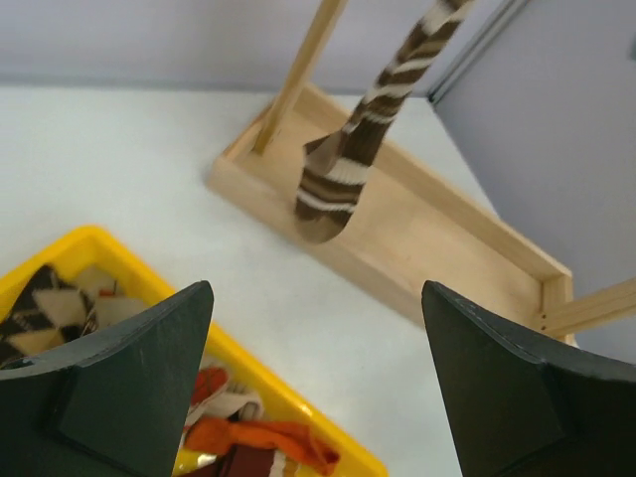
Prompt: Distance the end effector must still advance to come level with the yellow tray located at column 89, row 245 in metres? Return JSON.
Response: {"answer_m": 0.143}

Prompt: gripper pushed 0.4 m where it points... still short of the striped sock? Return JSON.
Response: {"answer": false}

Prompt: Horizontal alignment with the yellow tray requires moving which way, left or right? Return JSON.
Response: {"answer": "left"}

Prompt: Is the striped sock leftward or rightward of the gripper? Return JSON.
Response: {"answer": "right"}

